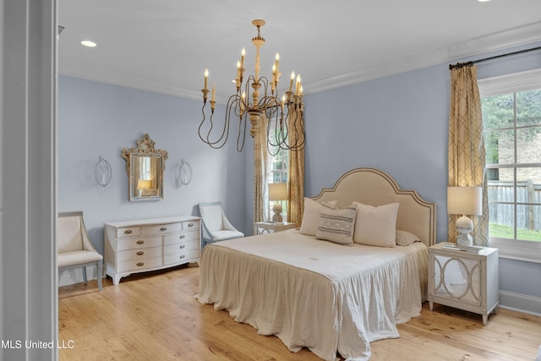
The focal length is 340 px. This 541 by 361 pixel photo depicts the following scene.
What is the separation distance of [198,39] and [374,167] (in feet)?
8.48

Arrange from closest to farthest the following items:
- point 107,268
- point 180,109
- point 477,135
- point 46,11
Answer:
point 46,11 < point 477,135 < point 107,268 < point 180,109

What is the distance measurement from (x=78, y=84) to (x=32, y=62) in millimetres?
4563

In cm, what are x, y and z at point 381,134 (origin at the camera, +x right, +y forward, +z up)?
(140, 426, 58)

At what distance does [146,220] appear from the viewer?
4855 millimetres

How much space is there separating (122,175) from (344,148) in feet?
10.2

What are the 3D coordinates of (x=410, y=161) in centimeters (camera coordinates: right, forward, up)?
(166, 400, 22)

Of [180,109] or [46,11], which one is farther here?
[180,109]

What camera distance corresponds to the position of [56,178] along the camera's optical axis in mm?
453

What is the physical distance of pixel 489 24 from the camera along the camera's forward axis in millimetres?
3057

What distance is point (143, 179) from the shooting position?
4.90 meters

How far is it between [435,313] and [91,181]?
4.32 m

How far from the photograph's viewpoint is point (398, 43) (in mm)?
3516

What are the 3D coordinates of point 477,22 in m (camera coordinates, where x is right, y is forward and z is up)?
(1.85, 3.02, 1.42)

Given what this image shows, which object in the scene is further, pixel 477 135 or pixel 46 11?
pixel 477 135

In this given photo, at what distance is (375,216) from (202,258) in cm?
191

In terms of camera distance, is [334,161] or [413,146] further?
[334,161]

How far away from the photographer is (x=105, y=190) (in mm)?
4562

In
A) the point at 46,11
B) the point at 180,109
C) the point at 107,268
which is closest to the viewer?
the point at 46,11

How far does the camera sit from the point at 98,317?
3.22 meters

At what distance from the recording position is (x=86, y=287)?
412cm

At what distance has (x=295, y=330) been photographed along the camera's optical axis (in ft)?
8.55

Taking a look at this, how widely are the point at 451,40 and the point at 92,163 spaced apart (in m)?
4.46
